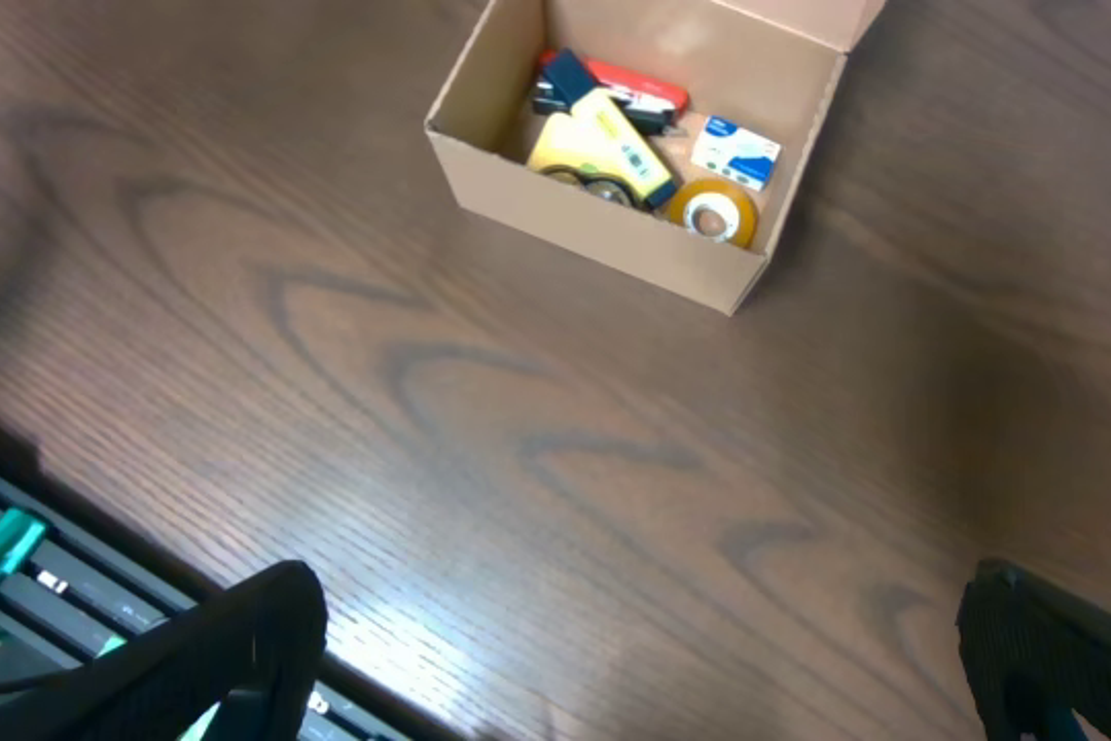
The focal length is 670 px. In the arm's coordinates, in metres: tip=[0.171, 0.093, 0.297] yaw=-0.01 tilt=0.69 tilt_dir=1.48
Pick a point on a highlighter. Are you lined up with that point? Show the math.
Highlighter: pixel (581, 91)
Where the gripper would land if lowered vertically: (599, 558)
Error right in the image ≈ -0.019 m
Error up in the image ≈ 0.283 m
Image right, in the arm's axes = (cos(yaw), sin(yaw)) = (cos(-0.01), sin(-0.01)) = (1.000, -0.010)
Image up, in the arm's axes = (-sin(yaw), cos(yaw)) = (0.010, 1.000)
Move = error right × image right + error up × image up = -0.019 × (1.000, -0.010) + 0.283 × (0.010, 1.000) = (-0.016, 0.283) m
Goal = tip + move = (0.171, 0.093) + (-0.016, 0.283) = (0.155, 0.376) m
Length of the move = √((-0.016)² + 0.283²) = 0.283 m
Lined up (within 0.02 m)? 0.283 ≥ 0.02, so no
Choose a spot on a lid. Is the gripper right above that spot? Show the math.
Lid: pixel (836, 33)
Where the gripper would land if lowered vertically: (599, 558)
Error right in the image ≈ 0.122 m
Error up in the image ≈ 0.279 m
Image right, in the arm's axes = (cos(yaw), sin(yaw)) = (cos(-0.01), sin(-0.01)) = (1.000, -0.010)
Image up, in the arm's axes = (-sin(yaw), cos(yaw)) = (0.010, 1.000)
Move = error right × image right + error up × image up = 0.122 × (1.000, -0.010) + 0.279 × (0.010, 1.000) = (0.125, 0.278) m
Goal = tip + move = (0.171, 0.093) + (0.125, 0.278) = (0.296, 0.371) m
Length of the move = √(0.125² + 0.278²) = 0.305 m
Lined up (within 0.02 m)? 0.305 ≥ 0.02, so no
